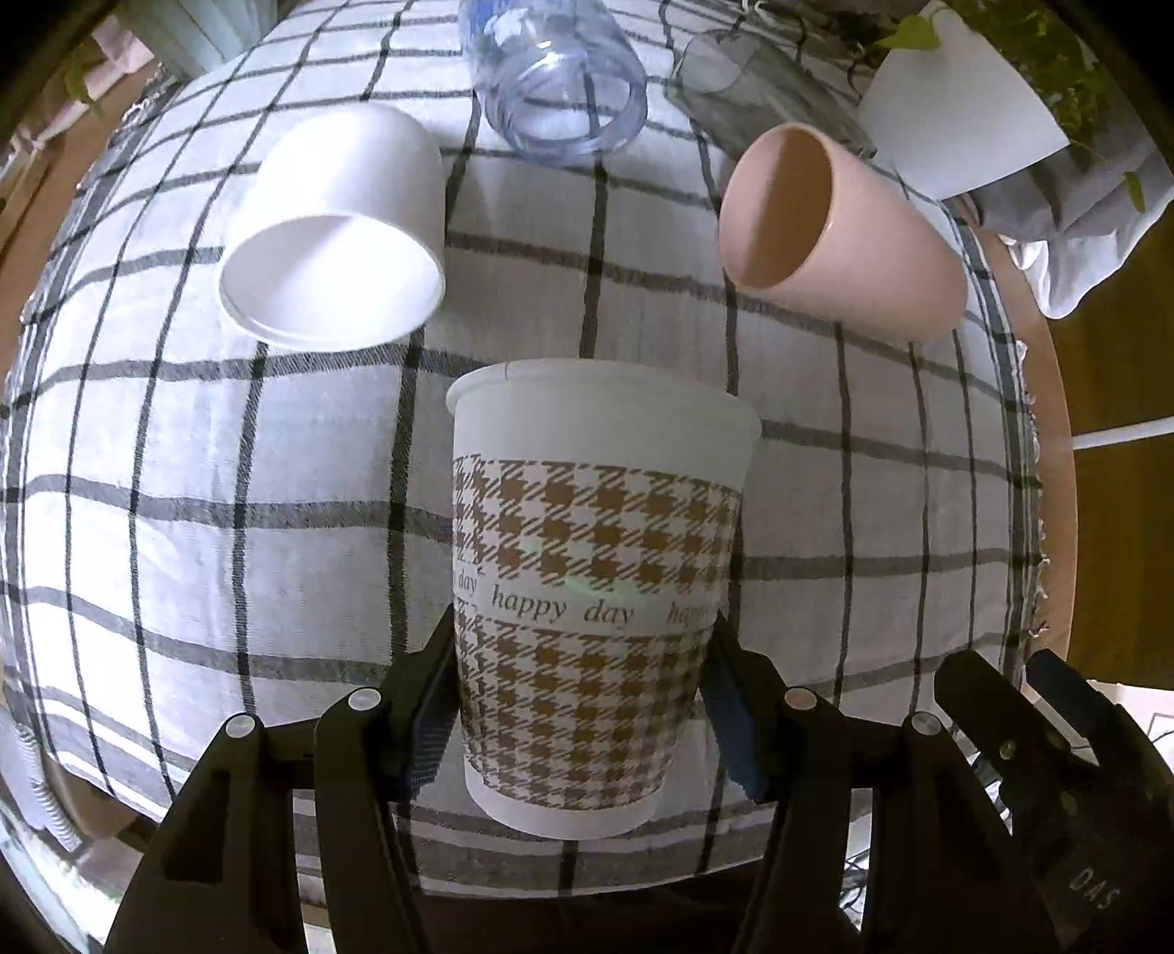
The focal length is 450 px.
Input: With an aperture of 1.3 inches, is the gripper wide enough for the white paper cup at pixel (596, 478)?
Output: no
Input: To bring the white paper cup at pixel (596, 478) to the checked cloth at pixel (230, 518), should the robot move it toward the left or the right side of the image?
Output: left
Input: If a person carried the checked cloth at pixel (230, 518) to the white paper cup at pixel (596, 478), would they be moving it farther from the camera or closer to the camera?
Output: closer
